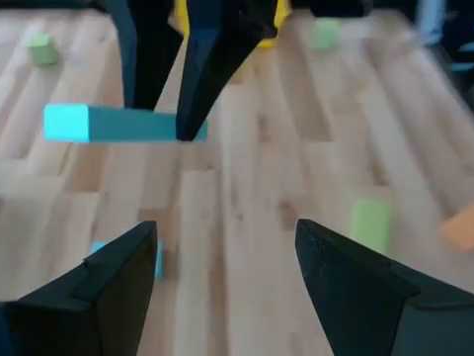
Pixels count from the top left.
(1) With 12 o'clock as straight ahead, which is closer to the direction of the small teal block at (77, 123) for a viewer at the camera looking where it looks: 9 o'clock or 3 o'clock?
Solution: 9 o'clock
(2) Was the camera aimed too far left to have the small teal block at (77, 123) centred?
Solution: no
